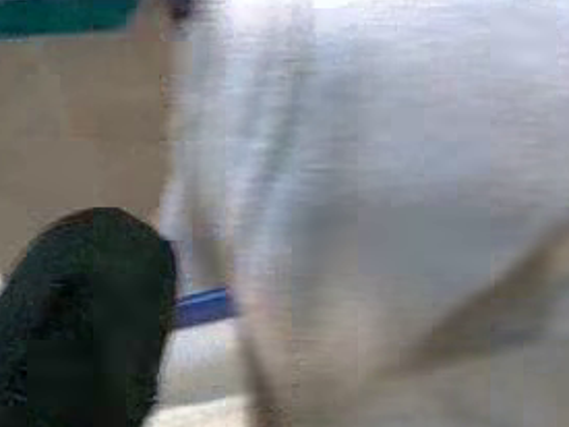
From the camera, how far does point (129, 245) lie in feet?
0.30

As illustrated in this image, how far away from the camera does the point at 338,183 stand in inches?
3.77

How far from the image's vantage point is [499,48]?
0.308 feet

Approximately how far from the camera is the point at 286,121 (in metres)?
0.09

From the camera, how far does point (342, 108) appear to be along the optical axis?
0.09 m

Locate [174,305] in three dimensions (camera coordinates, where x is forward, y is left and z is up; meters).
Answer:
(0.095, 0.012, -0.010)

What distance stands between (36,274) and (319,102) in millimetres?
35

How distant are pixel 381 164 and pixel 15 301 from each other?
4.1 centimetres

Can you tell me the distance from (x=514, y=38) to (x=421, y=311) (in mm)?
35

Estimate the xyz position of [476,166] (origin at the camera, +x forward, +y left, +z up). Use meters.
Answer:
(0.095, -0.022, 0.005)

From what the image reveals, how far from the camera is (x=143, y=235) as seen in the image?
93mm

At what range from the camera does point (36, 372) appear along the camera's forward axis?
70 millimetres

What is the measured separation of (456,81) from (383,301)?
2.8cm

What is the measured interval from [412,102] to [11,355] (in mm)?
49

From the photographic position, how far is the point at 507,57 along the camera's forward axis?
3.72 inches

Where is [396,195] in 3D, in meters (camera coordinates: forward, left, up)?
(0.096, -0.013, 0.002)

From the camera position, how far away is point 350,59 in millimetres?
92
